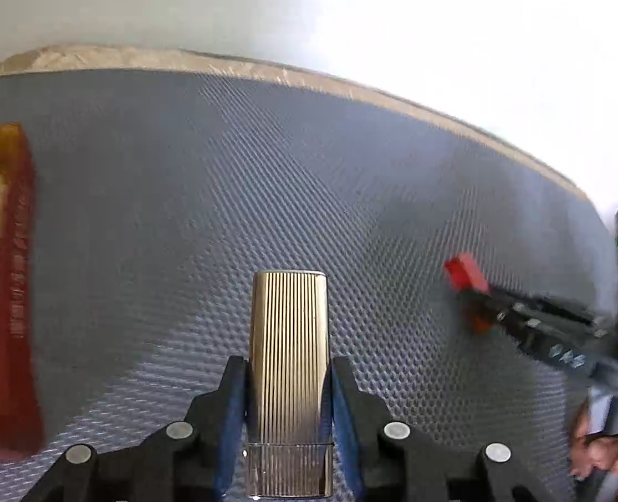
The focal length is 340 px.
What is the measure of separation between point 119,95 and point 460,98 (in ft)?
1.672

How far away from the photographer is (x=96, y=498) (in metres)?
0.049

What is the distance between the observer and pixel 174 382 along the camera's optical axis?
163mm

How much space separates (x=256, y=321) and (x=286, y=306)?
11 mm

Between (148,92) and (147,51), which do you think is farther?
(147,51)

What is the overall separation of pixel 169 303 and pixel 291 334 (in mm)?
113

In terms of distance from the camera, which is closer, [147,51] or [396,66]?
[147,51]

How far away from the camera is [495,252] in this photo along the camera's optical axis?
0.315 metres

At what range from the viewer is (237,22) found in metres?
0.406

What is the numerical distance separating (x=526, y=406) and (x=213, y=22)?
582 millimetres

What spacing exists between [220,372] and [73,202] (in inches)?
6.77

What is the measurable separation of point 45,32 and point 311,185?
533 millimetres

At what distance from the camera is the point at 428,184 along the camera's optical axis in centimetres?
34.9

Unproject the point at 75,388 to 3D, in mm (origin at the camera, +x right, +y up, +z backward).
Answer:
(-125, -72, -141)

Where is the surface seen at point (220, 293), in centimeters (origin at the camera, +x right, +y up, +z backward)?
(-5.5, -2.6, -20.5)

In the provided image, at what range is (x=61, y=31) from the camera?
0.357m

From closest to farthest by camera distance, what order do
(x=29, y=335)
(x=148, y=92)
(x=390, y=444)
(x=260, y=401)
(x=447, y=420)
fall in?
(x=390, y=444) → (x=260, y=401) → (x=29, y=335) → (x=447, y=420) → (x=148, y=92)

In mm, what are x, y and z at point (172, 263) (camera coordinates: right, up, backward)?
(-88, -7, -208)

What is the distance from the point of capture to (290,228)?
0.833 feet

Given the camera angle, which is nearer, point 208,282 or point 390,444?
point 390,444

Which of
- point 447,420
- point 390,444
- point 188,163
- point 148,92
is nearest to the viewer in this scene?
point 390,444

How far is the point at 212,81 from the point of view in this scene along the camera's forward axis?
37.3cm

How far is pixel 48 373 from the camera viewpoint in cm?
13.9
